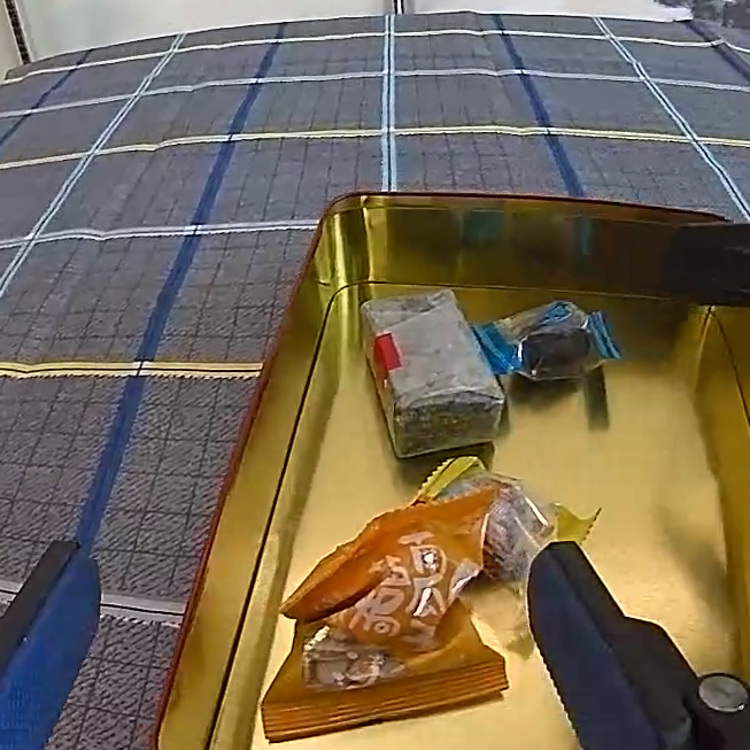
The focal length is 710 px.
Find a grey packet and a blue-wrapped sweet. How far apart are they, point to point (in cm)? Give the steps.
Grey packet: pixel (427, 378), depth ~ 23.6 cm
Blue-wrapped sweet: pixel (551, 343), depth ~ 25.3 cm
Offset in the image plane ~ 5.2 cm
Depth offset = 25.3 - 23.6 = 1.7 cm
Straight-line distance = sqrt(offset in the image plane**2 + depth offset**2) = sqrt(5.2**2 + 1.7**2) = 5.5 cm
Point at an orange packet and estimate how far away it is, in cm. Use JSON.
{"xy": [388, 603], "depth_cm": 17.1}
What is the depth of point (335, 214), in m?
0.282
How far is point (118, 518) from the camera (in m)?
0.241
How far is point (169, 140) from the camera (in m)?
0.466
